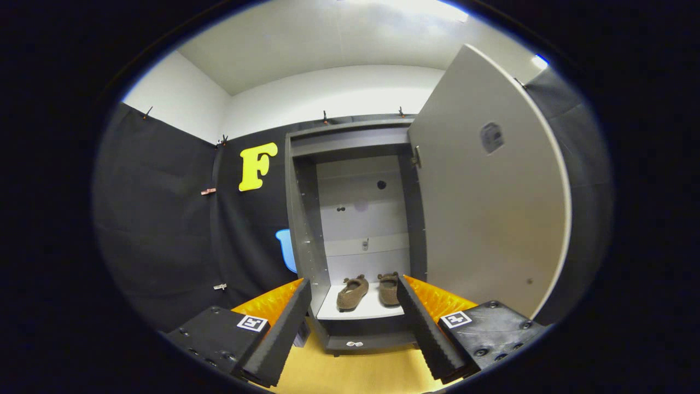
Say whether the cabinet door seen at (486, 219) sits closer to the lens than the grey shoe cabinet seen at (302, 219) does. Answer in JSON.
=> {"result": true}
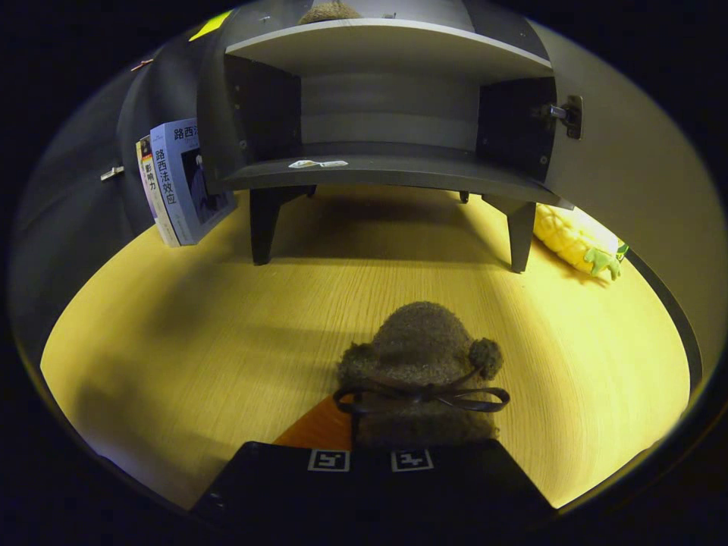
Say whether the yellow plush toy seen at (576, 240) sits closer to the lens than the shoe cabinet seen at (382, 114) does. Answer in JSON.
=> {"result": true}
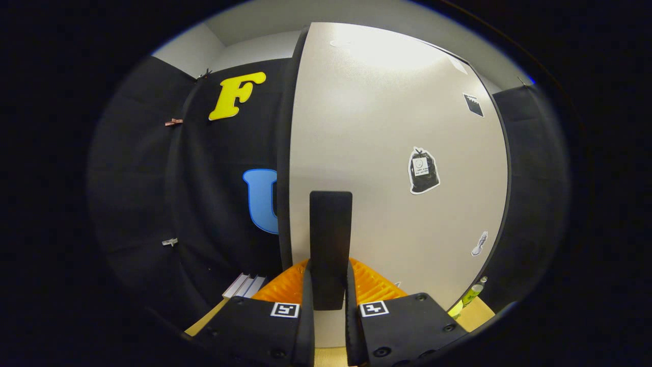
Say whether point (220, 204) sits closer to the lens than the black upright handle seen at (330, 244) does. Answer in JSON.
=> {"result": false}
